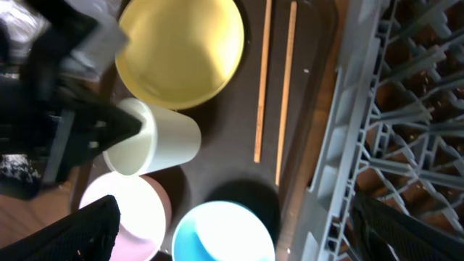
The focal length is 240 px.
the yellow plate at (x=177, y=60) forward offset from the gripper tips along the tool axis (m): 0.27
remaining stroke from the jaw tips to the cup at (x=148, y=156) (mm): 115
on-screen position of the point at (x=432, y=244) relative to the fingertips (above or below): below
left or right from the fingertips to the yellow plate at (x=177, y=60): left
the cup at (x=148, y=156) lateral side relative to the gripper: left
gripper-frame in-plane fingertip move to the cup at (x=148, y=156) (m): left 0.08; down 0.04
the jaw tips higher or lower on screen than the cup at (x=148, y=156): lower
